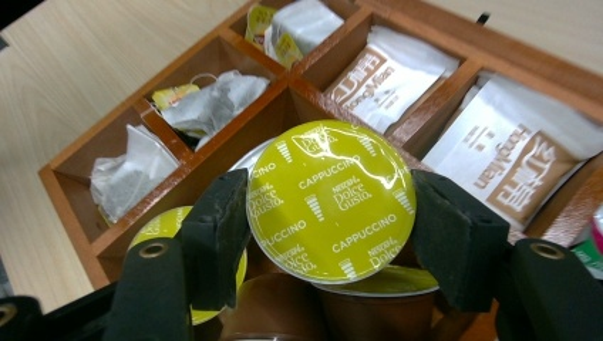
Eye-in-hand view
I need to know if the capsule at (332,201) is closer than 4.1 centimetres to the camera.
No
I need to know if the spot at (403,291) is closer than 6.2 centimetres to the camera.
No
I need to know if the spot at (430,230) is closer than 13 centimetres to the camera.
Yes
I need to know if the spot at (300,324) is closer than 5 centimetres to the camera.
No
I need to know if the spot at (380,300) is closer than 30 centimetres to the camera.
Yes
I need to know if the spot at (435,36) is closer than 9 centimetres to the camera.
No
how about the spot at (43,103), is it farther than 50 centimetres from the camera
No
